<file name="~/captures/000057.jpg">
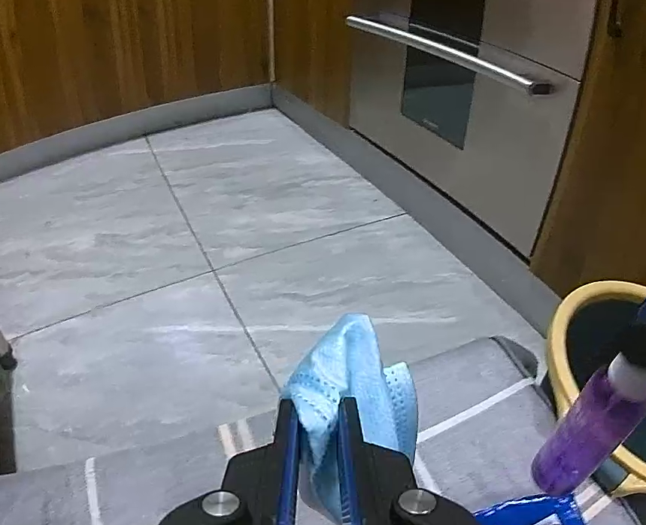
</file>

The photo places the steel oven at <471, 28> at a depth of 66 centimeters.
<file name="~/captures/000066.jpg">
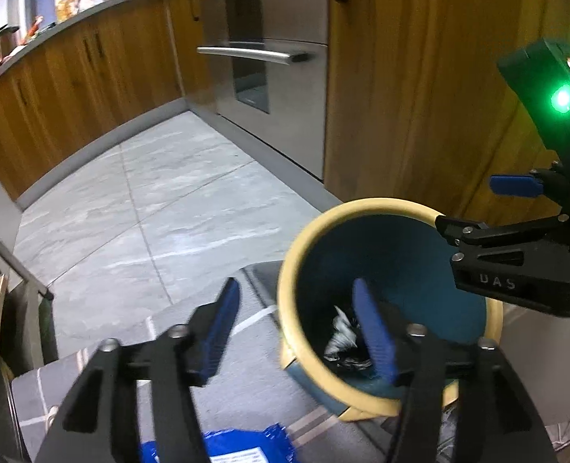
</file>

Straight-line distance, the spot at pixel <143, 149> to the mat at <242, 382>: 113 centimeters.
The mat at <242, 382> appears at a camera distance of 21 centimeters.
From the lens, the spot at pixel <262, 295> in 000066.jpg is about 27 centimeters away.
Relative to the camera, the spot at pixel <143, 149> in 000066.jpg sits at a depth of 99 centimeters.
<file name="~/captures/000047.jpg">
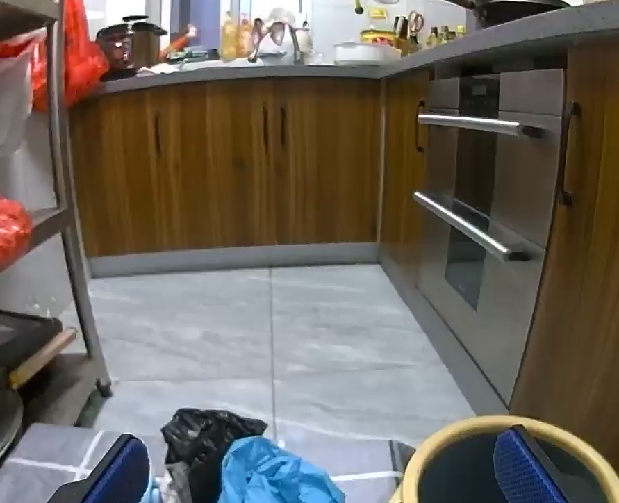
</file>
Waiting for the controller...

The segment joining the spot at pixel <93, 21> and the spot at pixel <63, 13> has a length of 115 centimeters.
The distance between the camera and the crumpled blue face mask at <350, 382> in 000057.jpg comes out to 12 centimeters.
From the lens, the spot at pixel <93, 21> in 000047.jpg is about 154 centimeters away.
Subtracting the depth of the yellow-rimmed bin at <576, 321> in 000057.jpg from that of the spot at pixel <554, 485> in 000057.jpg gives -24 centimeters.
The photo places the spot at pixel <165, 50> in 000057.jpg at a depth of 122 centimeters.
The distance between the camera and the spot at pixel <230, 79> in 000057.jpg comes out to 139 centimeters.
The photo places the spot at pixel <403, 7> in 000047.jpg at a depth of 189 centimeters.
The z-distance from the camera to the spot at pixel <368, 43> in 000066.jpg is 27 centimeters.
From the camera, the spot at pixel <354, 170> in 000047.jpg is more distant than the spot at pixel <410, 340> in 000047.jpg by 45 centimeters.
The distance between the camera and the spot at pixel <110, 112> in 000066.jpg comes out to 93 centimeters.
